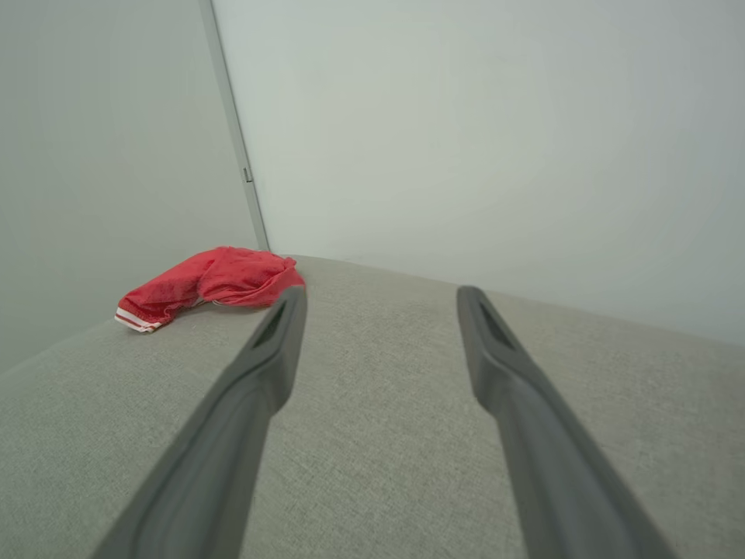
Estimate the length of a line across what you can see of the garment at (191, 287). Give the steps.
Physical size ≈ 22.0 cm
Endpoints: (117, 304), (295, 265)
Size in the image = √((295 − 117)² + (304 − 265)²) = 182 px
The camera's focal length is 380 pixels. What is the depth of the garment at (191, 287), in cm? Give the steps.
Distance = focal length × physical size ÷ size in the image = 380 × 22.0 ÷ 182 = 45.9 cm
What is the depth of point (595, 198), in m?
0.53
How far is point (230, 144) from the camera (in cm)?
92.6
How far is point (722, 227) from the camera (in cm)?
45.2
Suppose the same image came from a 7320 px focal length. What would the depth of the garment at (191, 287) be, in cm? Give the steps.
Distance = focal length × physical size ÷ size in the image = 7320 × 22.0 ÷ 182 = 884.8 cm
